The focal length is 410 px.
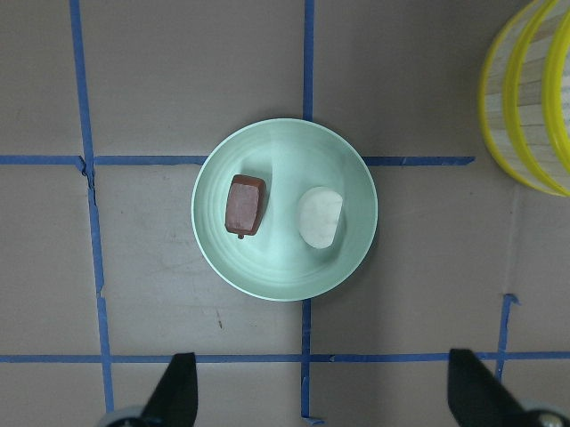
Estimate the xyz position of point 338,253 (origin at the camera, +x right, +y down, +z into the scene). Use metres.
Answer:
(0.058, 0.044, 0.465)

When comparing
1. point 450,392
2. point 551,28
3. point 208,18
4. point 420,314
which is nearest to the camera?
point 450,392

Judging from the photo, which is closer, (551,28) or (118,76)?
(551,28)

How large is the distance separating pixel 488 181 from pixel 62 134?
470 millimetres

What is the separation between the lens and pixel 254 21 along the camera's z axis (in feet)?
1.395

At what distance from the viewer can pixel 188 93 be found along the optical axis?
17.25 inches

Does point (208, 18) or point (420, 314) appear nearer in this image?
point (208, 18)

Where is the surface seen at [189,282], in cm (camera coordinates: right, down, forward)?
(-11.4, 7.8, 48.0)

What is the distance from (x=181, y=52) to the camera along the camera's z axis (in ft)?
1.409

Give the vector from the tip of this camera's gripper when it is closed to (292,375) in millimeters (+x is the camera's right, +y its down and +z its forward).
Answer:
(-6, 140, 345)

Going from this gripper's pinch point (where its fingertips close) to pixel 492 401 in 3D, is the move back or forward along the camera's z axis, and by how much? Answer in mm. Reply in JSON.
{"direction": "back", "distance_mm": 46}

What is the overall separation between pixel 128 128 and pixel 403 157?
30.0 centimetres

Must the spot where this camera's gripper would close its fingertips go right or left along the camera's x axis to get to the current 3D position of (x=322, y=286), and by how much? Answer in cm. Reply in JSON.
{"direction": "right", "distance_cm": 2.7}

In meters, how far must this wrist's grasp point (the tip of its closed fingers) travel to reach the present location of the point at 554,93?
0.303

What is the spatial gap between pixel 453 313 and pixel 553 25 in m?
0.317

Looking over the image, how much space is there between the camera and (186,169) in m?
0.454

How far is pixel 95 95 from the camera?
0.436m

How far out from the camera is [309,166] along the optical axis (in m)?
0.451

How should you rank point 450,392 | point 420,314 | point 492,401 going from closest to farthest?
point 492,401, point 450,392, point 420,314

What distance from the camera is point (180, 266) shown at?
0.476 meters

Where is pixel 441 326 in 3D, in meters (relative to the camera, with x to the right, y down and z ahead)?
(0.185, 0.135, 0.497)

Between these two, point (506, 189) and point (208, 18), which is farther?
point (506, 189)

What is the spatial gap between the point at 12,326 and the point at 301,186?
1.239 ft

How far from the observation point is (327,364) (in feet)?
1.654

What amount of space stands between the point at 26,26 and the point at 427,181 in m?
0.453

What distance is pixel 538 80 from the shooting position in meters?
0.344

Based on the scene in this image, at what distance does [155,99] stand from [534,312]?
1.653 ft
